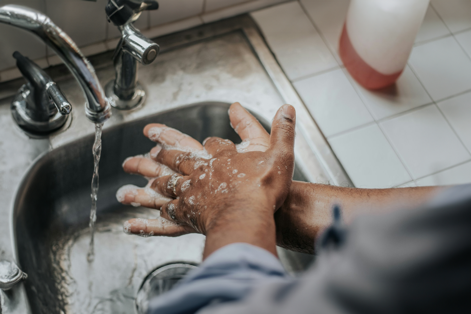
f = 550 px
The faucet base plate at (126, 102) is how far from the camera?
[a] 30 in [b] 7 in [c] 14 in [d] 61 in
a
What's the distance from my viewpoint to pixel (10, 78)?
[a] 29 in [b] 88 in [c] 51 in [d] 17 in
a
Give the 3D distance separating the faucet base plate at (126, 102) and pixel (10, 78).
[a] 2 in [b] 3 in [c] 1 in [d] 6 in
d
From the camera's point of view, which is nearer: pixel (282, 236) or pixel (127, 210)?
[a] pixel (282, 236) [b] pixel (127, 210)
a
